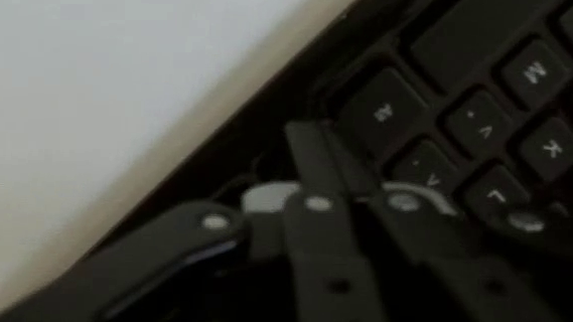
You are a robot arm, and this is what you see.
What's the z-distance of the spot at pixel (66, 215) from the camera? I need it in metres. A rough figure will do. 0.20 m.
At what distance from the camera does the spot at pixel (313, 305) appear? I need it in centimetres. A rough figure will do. 10 cm.
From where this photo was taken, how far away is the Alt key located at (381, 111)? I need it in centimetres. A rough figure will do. 20 cm.
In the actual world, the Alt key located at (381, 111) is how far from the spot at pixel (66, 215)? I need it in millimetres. 88 mm.
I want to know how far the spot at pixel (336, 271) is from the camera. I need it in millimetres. 104 mm.
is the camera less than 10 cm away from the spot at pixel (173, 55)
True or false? False.
